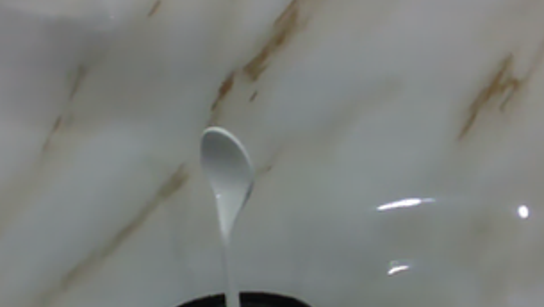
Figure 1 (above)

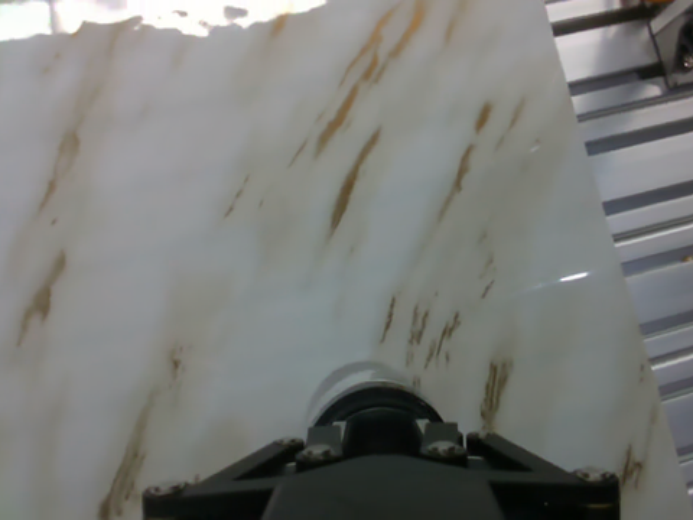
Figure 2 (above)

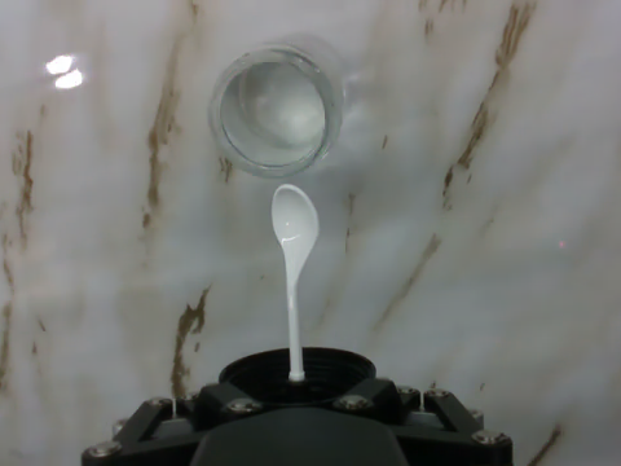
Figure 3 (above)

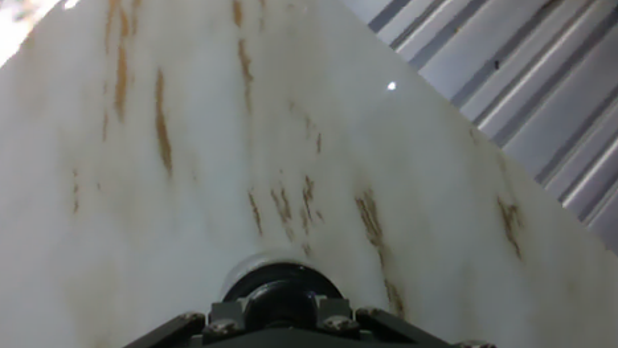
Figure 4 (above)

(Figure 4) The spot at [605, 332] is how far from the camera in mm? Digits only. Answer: 417
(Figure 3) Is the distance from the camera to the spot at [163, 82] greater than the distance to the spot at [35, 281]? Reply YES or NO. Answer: NO
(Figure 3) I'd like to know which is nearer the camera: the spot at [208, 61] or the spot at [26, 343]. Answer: spot at [208, 61]
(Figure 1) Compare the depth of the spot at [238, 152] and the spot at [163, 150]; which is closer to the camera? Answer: spot at [238, 152]
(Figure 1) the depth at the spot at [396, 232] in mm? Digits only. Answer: 347
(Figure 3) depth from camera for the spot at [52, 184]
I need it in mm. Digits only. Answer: 400
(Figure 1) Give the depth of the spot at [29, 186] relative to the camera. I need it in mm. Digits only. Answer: 340
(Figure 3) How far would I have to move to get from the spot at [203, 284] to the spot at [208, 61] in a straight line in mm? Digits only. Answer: 154
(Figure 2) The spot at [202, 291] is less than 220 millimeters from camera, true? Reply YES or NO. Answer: NO
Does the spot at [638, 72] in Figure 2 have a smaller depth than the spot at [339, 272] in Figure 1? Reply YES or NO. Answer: NO
